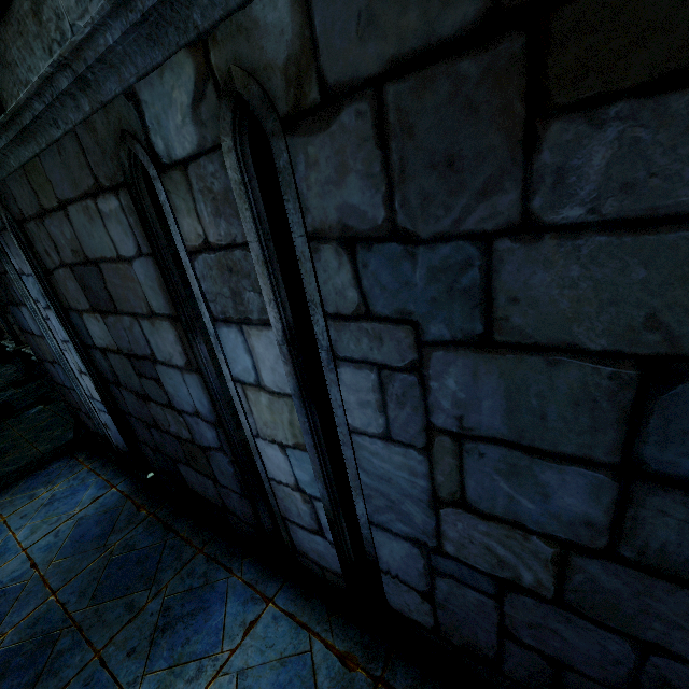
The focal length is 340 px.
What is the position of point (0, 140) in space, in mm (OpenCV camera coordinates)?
(-2670, -1583, 2674)

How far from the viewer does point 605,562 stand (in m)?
1.41

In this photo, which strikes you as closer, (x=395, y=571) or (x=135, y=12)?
(x=135, y=12)

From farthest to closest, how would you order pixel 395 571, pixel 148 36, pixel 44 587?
pixel 44 587 > pixel 395 571 > pixel 148 36

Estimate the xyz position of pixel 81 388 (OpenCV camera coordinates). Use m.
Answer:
(-3.73, 0.62, 4.89)

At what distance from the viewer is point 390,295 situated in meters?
1.44

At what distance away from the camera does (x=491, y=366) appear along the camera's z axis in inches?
52.2

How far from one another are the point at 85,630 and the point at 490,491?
3.98 m

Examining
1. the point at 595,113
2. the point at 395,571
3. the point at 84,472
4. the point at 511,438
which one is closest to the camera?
the point at 595,113

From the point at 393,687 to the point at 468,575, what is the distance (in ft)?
4.24

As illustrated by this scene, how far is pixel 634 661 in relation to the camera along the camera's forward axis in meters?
1.55

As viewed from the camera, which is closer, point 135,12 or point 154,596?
point 135,12

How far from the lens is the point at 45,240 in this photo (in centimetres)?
328

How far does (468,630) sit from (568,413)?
71.2 inches

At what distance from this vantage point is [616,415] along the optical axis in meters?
1.15

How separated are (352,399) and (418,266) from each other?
82cm

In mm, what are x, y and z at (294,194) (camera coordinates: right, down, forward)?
(-212, -637, 1462)

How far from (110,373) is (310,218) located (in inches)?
142

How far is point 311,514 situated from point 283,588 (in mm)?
1137

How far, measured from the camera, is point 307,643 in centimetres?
278

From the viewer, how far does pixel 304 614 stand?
2979 millimetres

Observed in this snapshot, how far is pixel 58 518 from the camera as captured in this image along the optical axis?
458 centimetres

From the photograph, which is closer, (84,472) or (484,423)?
(484,423)
